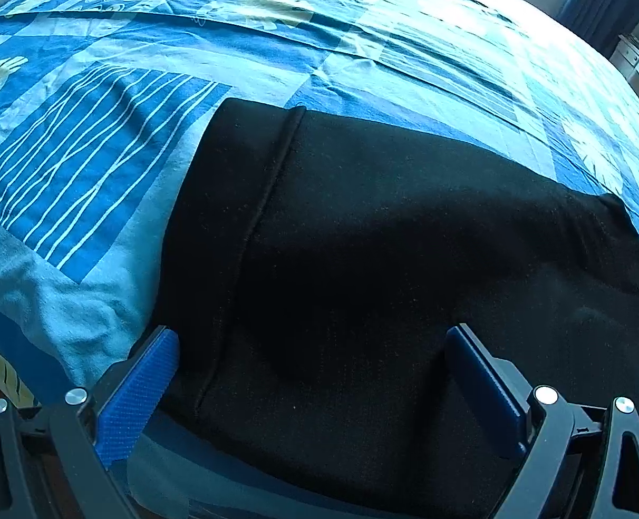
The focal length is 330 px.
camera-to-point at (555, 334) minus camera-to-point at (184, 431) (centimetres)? about 2.1 centimeters
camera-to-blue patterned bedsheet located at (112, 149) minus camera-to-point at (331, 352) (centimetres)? about 5.0 centimeters
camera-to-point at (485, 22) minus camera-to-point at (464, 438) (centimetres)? about 31.7 centimeters
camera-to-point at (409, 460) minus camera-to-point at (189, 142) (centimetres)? about -6.8 centimeters
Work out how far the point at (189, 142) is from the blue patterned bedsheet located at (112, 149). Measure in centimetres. about 5.1 centimeters
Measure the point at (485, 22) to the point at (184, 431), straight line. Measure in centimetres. about 68.4 centimeters
